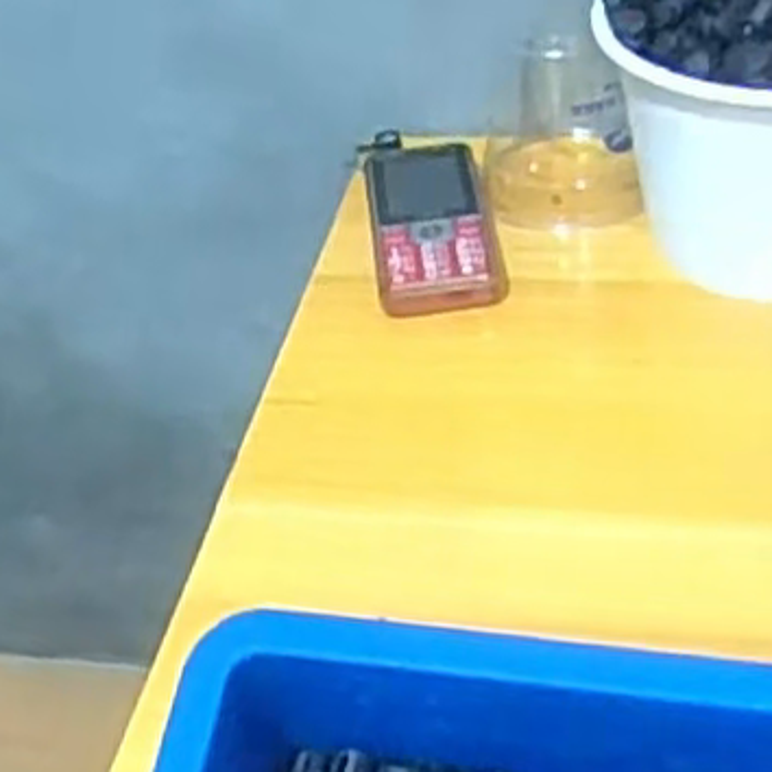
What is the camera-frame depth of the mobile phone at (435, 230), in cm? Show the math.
Edge pixels: (429, 145), (448, 311)
Real span across the view ≈ 8.3 cm
Span in the image = √((448 - 429)² + (311 - 145)²) = 167 px
Focal length ≈ 1390 px
Distance = focal length × real span / span in the image = 1390 × 8.3 / 167 = 69.1 cm
